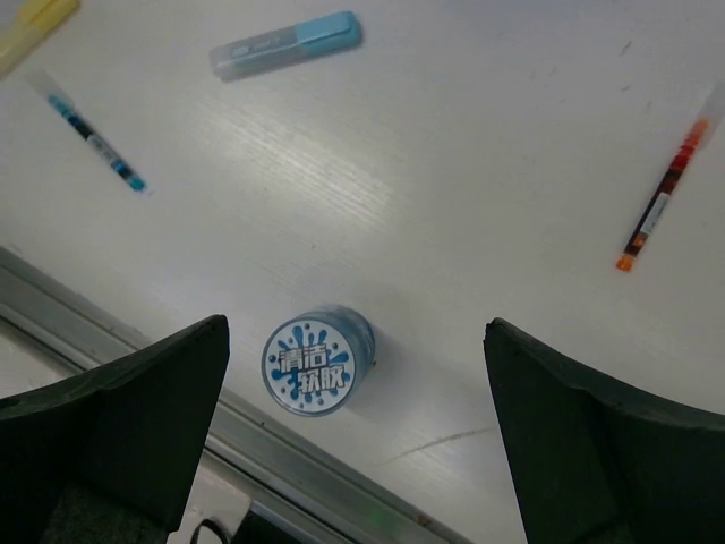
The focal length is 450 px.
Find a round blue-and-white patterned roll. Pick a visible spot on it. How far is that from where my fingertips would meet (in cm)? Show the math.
Where the fingertips would meet: pixel (355, 325), depth ≈ 14.9 cm
Round blue-and-white patterned roll: pixel (318, 356), depth ≈ 27.8 cm
Ahead = object depth - fingertip depth = 27.8 - 14.9 = 12.9 cm
Right of the fingertips ≈ -2.8 cm
Down from the fingertips ≈ 3.6 cm
Distance = sqrt(ahead^2 + right^2 + down^2) = sqrt(12.9^2 + (-2.8)^2 + 3.6^2) = 13.7 cm
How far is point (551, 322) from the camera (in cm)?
32.2
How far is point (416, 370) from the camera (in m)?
0.338
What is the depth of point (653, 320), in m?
0.311
